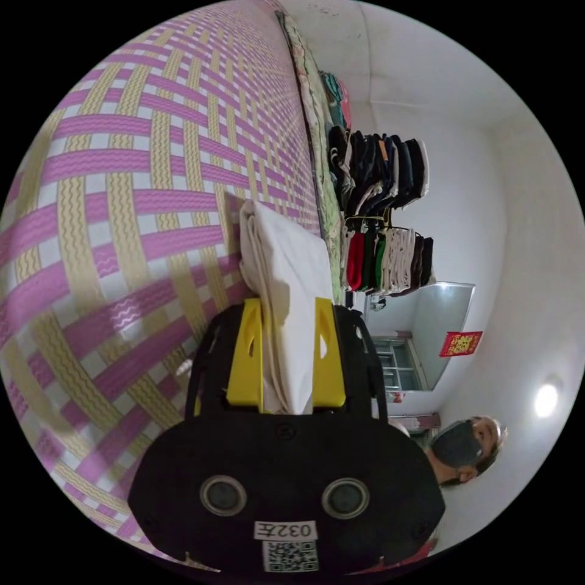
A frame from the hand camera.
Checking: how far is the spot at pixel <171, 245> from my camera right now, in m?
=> Its depth is about 0.070 m.
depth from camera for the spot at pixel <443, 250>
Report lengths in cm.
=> Roughly 137.6 cm.
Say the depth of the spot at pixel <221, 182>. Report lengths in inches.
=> 3.9 in or so.
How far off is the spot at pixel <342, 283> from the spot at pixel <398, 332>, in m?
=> They're about 4.527 m apart.
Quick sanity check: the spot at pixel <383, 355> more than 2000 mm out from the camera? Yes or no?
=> Yes
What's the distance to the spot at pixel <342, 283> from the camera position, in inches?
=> Roughly 25.4 in.
